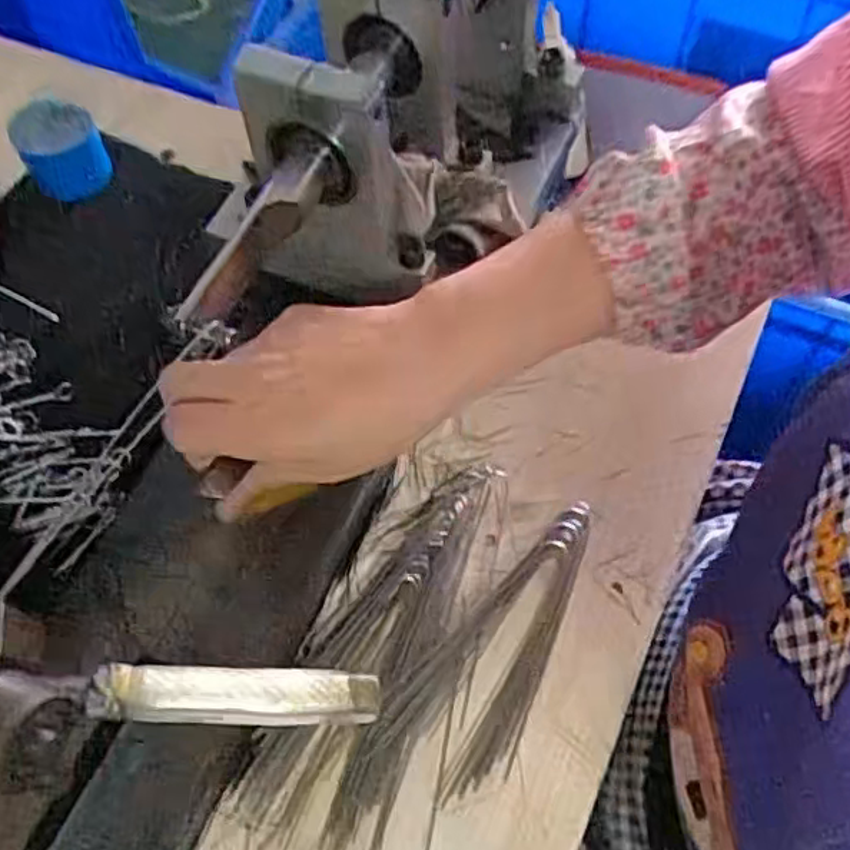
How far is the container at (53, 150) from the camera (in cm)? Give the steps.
Opposite edges: (33, 100), (91, 197)
Physical size ≈ 7.1 cm
Apparent size = √((91 - 33)² + (197 - 100)²) = 113 px
Focal length ≈ 820 px
Distance = focal length × physical size / apparent size = 820 × 7.1 / 113 = 51.5 cm
